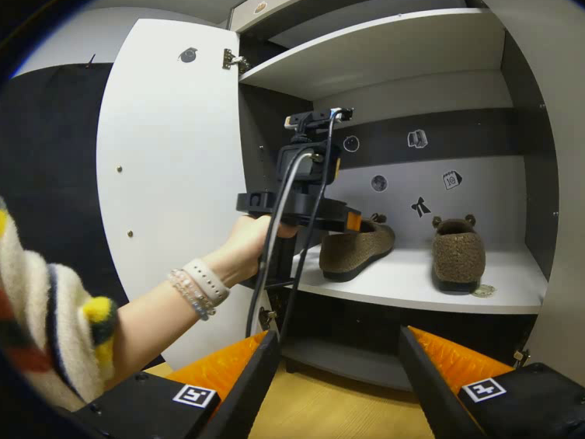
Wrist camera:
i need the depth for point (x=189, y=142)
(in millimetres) ~355 mm
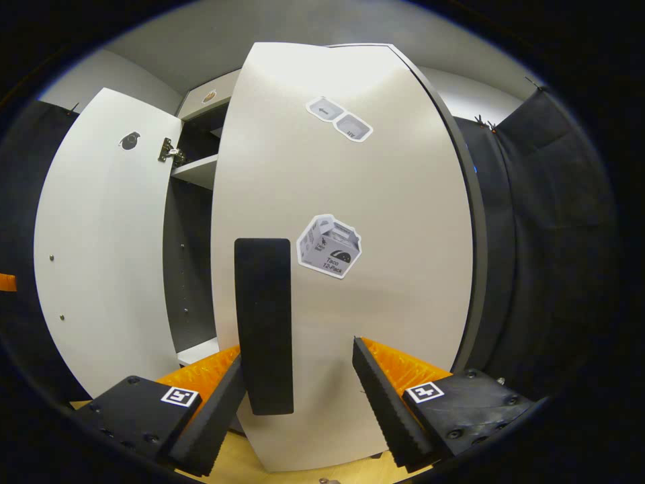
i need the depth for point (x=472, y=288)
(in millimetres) ~197 mm
